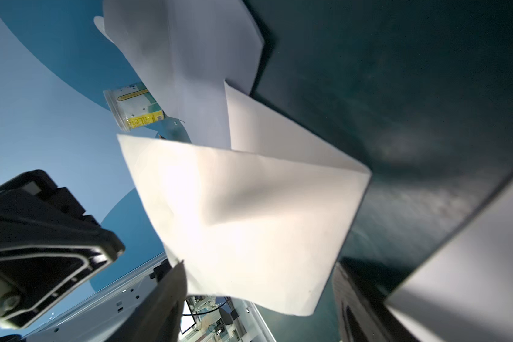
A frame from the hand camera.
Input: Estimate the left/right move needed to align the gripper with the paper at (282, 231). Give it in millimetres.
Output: Right 13mm
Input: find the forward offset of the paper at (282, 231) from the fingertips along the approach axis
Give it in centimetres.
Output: 1.4cm
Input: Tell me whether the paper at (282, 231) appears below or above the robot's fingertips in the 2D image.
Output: Above
